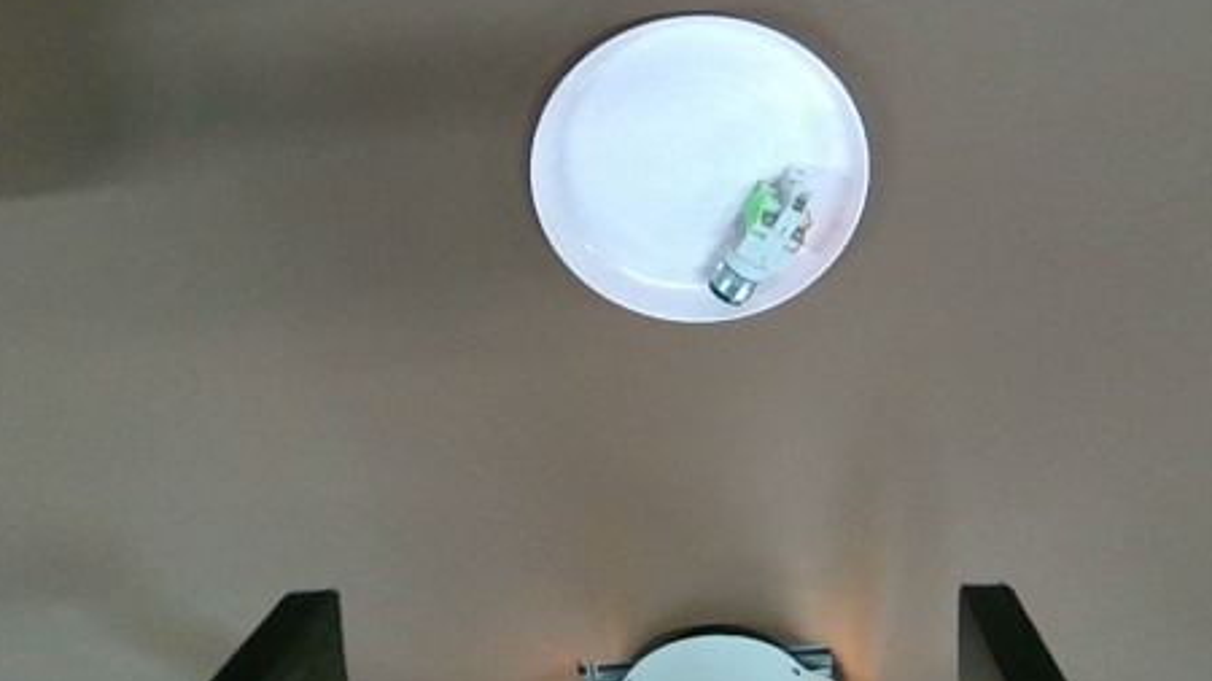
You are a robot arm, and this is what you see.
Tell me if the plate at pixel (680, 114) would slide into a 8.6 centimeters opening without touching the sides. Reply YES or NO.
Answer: NO.
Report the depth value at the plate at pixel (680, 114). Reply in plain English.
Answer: It's 56.3 centimeters away.
